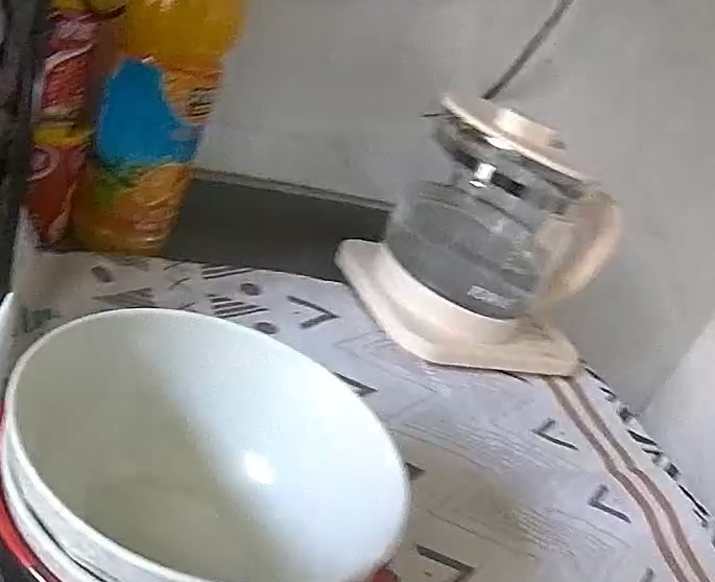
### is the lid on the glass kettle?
Yes, it's on.

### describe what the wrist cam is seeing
A table with a patterned white cloth sits against a pale wall. White bowls are stacked in the front left, and a glass kettle with a cream lid, handle and base stands further back on the right. An orange drink bottle and some red packaging are at the back left.

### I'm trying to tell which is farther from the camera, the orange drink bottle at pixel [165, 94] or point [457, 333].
point [457, 333]

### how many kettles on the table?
There is one kettle.

